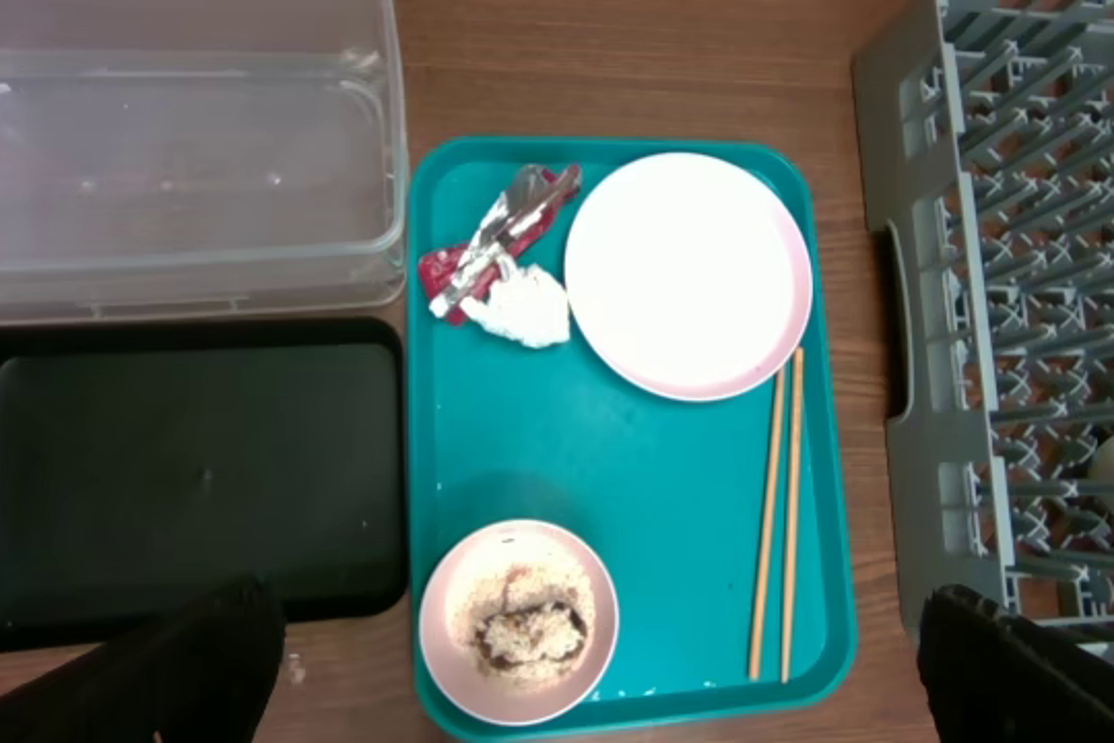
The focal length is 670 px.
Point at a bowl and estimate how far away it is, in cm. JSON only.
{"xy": [504, 704], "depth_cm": 40.8}
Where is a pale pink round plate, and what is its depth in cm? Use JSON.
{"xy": [687, 248], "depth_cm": 50.6}
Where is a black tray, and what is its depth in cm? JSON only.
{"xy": [174, 457], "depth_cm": 43.2}
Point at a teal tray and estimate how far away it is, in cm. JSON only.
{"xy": [545, 442], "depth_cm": 47.2}
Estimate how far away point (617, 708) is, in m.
0.447
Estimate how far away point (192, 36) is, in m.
0.453
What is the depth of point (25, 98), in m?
0.450
